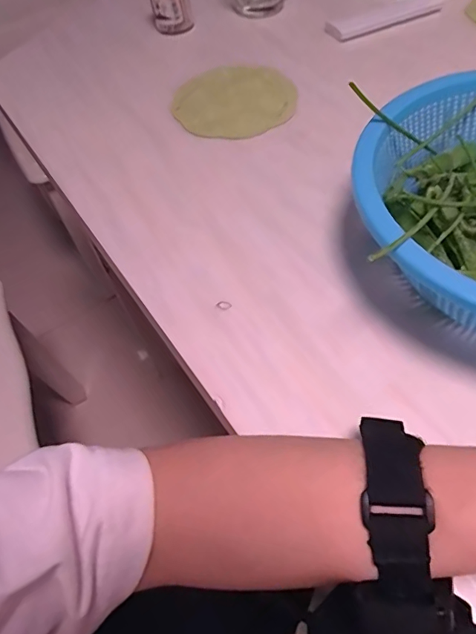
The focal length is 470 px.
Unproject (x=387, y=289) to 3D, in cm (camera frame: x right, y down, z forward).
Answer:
(10.4, -1.9, 32.2)

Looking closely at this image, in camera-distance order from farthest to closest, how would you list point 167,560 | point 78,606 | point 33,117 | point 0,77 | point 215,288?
point 33,117 > point 0,77 > point 215,288 > point 167,560 > point 78,606

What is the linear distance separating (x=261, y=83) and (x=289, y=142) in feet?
0.355

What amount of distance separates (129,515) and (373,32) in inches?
22.77

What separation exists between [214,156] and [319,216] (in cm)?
11.0

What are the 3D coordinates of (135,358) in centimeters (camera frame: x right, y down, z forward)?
(-32.9, 13.1, 154.9)

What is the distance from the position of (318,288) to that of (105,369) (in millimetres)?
1301

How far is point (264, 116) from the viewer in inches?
18.28

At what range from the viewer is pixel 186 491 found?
0.707 feet

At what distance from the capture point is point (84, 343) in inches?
56.74

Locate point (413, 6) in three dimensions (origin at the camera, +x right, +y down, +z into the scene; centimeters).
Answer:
(22.0, -39.0, 55.7)

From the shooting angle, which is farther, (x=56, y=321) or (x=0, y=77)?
(x=56, y=321)

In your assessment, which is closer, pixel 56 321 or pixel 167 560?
pixel 167 560

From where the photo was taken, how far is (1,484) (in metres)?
0.207

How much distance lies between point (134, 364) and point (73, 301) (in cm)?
30.0

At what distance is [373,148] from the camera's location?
0.299 metres

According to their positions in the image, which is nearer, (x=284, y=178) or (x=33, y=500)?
(x=33, y=500)

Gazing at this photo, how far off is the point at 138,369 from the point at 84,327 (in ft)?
0.823

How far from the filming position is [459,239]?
292mm

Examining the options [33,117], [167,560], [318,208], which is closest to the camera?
[167,560]

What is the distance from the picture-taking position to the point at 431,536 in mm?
182

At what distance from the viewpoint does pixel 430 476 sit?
19.1 centimetres

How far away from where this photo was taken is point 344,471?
202 mm
